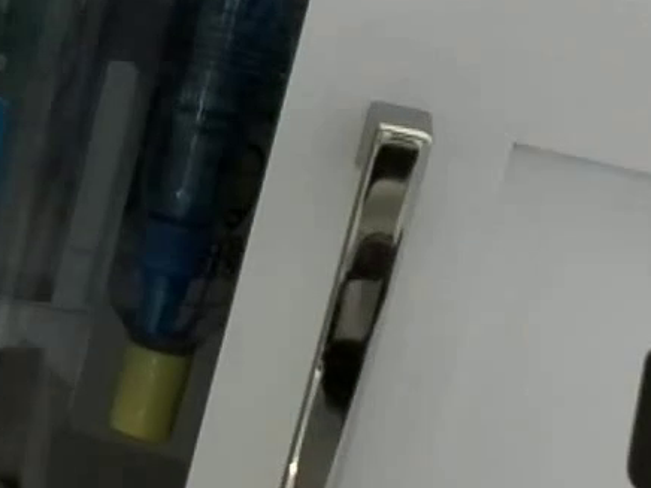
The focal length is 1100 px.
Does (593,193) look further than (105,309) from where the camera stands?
No

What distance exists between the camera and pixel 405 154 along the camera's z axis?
254 millimetres

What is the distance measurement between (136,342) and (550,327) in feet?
0.55

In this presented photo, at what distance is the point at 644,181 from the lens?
28.3cm

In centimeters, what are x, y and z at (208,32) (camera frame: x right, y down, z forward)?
(-3.8, -6.8, 35.0)

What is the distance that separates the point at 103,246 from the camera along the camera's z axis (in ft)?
1.26

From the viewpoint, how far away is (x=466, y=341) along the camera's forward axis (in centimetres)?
28.3

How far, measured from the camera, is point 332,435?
0.26 m

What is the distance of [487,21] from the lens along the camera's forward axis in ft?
0.91

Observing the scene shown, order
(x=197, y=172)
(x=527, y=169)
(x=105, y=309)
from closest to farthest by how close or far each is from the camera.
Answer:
(x=527, y=169) → (x=197, y=172) → (x=105, y=309)

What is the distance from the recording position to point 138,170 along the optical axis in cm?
37.7

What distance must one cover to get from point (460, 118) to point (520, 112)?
0.01m

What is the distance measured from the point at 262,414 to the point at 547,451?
71 mm

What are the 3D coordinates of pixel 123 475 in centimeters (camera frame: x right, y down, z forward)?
(-10.1, 11.6, 53.9)

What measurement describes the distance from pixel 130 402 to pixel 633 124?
0.21 m

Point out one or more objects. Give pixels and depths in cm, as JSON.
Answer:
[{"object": "yellow cap", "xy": [150, 396], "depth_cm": 40.3}, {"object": "shiny metal handle", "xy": [362, 297], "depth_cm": 25.3}]

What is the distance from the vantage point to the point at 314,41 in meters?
0.28
